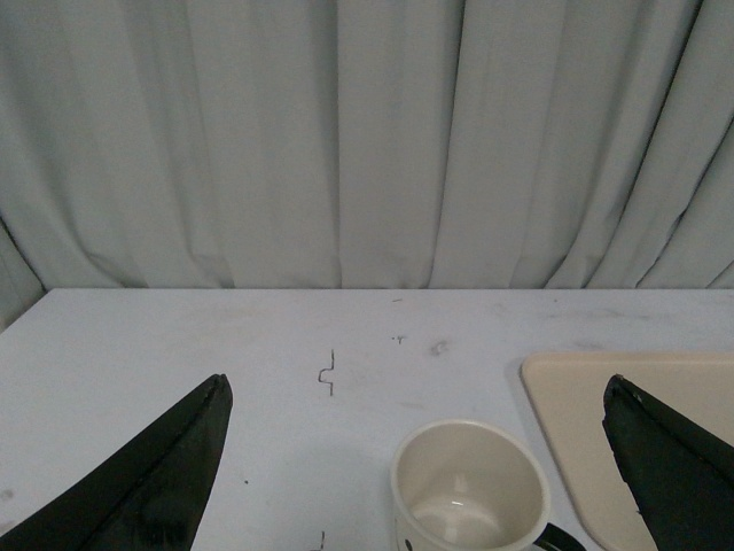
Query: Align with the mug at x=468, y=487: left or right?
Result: I'm going with right.
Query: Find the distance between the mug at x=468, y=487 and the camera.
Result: That's 34.5 cm.
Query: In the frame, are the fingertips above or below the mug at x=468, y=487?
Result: In the frame, the fingertips are above the mug at x=468, y=487.
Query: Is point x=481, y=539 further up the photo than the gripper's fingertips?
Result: No.
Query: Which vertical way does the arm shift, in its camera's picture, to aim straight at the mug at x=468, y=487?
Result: The gripper should go down.
